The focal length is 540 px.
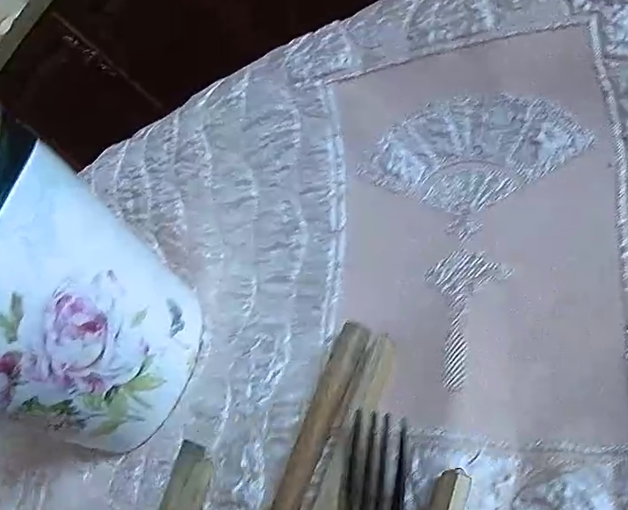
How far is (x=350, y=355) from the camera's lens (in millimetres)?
168

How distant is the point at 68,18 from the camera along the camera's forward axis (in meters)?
0.956

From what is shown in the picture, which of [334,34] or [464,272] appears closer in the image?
[464,272]

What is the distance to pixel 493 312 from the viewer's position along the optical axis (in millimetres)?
144

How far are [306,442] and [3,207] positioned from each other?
13.2 centimetres

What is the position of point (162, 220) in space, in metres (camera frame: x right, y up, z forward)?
(-0.080, 0.022, 0.284)

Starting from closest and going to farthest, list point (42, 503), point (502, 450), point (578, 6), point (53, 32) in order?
point (502, 450) < point (578, 6) < point (42, 503) < point (53, 32)

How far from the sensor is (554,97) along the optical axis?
6.04 inches

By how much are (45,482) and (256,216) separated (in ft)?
0.630

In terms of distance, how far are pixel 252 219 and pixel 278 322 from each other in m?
0.055

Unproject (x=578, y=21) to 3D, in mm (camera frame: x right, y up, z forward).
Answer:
(76, 81, 148)

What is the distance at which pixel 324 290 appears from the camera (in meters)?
0.192

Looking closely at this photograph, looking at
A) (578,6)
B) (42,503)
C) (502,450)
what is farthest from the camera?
(42,503)

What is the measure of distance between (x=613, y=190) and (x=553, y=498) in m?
0.088

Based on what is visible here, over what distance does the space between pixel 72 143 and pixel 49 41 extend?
13.07 inches

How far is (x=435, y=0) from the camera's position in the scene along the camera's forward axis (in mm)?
185

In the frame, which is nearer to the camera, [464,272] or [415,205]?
[464,272]

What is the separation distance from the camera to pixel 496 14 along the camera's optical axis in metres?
0.166

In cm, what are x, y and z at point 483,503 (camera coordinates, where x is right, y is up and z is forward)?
(4.0, -5.9, 11.5)

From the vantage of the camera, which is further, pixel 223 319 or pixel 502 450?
pixel 223 319

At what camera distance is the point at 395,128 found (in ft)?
0.627

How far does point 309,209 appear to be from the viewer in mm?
212

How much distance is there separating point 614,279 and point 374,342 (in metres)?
0.074
